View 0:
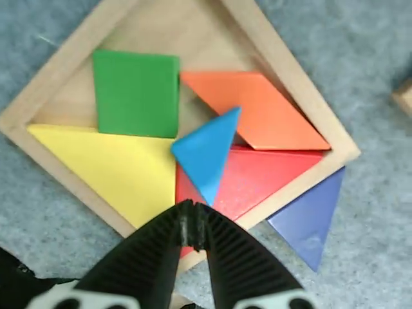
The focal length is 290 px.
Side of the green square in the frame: left.
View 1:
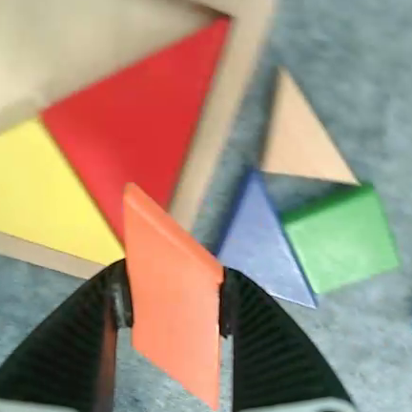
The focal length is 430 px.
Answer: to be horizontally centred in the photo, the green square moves left.
